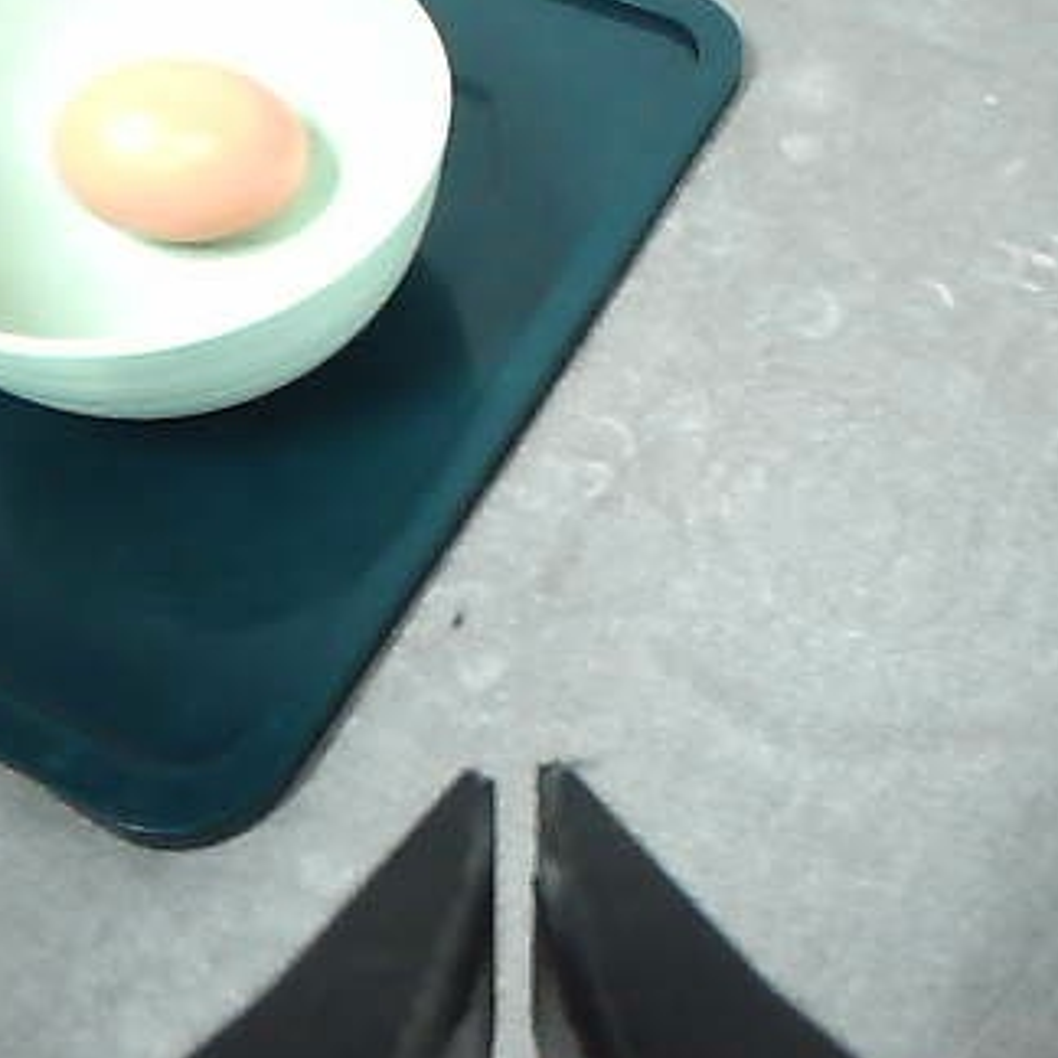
> To put the tray at (145,612) at the image centre by sliding the object itself, should it move left or right?
Right.
> Would nudging the camera leftward bring the bowl at (60,305) closer to the middle of the view?
Yes.
